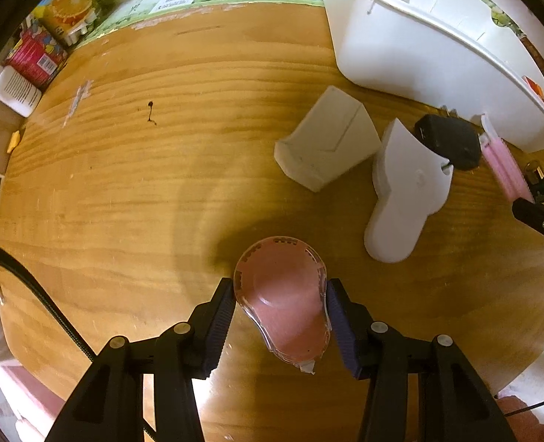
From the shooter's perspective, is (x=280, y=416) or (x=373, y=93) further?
(x=373, y=93)

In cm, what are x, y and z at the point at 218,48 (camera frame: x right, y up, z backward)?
(-4.5, 14.2, -14.5)

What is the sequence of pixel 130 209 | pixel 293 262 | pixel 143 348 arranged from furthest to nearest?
pixel 130 209 > pixel 293 262 > pixel 143 348

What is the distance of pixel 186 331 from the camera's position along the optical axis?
0.071 meters

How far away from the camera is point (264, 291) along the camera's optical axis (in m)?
0.105

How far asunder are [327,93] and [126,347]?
0.154 m

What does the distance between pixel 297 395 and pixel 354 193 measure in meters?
0.135

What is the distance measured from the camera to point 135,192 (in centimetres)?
13.0

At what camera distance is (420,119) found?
14.0cm

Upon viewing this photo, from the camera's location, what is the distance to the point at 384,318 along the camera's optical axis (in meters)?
0.122

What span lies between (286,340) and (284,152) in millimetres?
92

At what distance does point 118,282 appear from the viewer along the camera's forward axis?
4.84 inches

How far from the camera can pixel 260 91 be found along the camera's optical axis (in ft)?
0.458

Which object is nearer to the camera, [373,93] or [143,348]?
[143,348]

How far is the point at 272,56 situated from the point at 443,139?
139 millimetres

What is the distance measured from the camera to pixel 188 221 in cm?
12.8

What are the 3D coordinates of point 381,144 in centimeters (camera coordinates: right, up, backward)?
(6.5, 4.6, -12.0)

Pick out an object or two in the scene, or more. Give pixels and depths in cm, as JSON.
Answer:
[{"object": "pink dispenser", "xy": [283, 298], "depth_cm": 10.4}]
